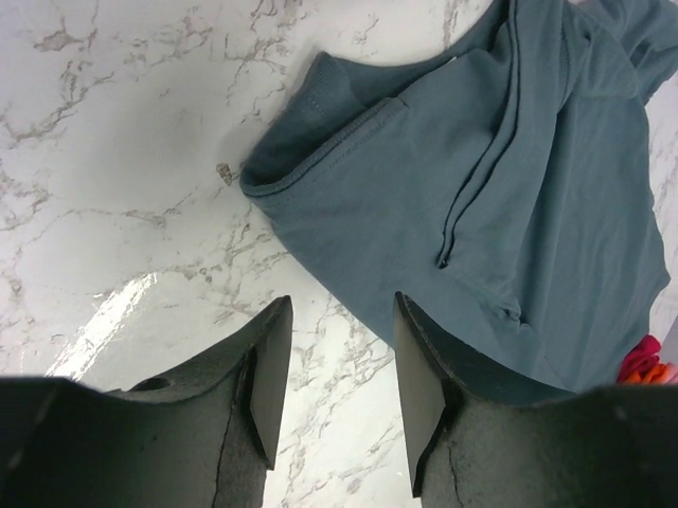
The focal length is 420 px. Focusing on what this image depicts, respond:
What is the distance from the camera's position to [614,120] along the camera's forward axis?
0.38m

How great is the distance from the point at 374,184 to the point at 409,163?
2.7 cm

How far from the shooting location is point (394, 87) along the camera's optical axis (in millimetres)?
224

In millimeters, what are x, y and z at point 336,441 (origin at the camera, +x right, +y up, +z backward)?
(-6, -124, -275)

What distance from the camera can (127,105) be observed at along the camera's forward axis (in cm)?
15.4

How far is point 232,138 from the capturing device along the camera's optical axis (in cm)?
18.1

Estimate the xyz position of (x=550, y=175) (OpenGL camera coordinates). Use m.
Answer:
(0.159, 0.062, -0.319)

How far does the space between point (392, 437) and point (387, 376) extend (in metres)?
0.06

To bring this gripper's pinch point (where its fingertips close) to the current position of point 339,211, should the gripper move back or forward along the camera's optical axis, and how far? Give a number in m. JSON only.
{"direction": "forward", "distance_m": 0.067}

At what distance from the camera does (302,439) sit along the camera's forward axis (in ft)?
0.84

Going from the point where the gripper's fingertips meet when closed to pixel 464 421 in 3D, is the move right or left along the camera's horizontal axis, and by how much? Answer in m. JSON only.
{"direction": "right", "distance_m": 0.019}

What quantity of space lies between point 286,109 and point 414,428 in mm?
148

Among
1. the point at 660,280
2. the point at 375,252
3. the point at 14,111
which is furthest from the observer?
the point at 660,280

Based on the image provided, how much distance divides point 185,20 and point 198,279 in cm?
10.6

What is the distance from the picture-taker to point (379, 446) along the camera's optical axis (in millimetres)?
305

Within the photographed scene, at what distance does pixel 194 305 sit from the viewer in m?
0.19

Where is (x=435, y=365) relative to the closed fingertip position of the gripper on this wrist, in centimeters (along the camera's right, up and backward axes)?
(2.1, -0.4, 6.4)

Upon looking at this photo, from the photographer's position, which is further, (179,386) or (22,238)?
(22,238)

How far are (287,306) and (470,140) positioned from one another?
16.9 centimetres

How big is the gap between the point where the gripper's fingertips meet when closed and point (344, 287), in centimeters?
9.0

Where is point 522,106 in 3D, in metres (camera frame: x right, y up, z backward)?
(0.108, 0.091, -0.251)

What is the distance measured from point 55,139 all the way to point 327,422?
211 millimetres

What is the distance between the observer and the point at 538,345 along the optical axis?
380 mm

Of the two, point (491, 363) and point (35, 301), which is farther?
point (35, 301)

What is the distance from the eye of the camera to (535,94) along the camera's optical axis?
0.867 feet

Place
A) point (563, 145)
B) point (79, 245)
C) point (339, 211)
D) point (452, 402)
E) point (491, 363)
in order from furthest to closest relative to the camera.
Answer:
point (563, 145) → point (339, 211) → point (79, 245) → point (491, 363) → point (452, 402)
